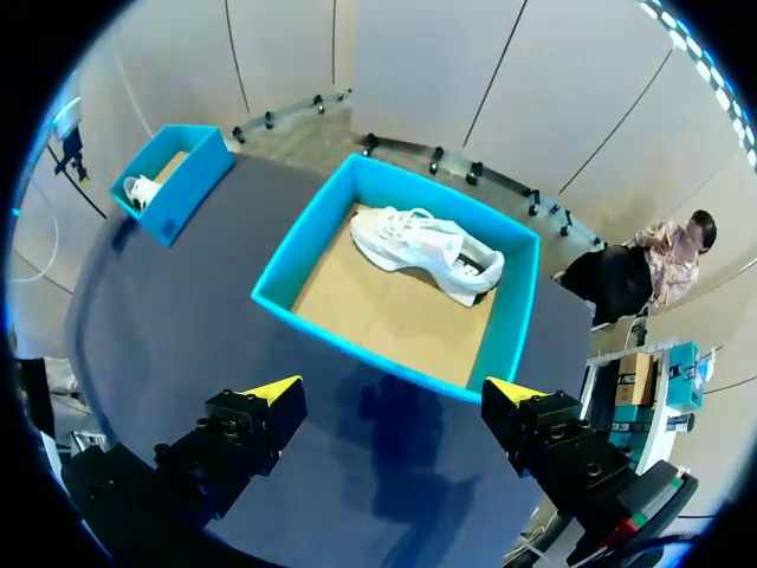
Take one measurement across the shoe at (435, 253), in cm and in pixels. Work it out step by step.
Real size ≈ 27.8 cm
Edge pixels: (353, 217), (498, 281)
Size in pixels = √((498 - 353)² + (281 - 217)²) = 158 px
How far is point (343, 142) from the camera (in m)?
1.650
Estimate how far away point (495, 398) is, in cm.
10.2
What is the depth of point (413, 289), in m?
0.472
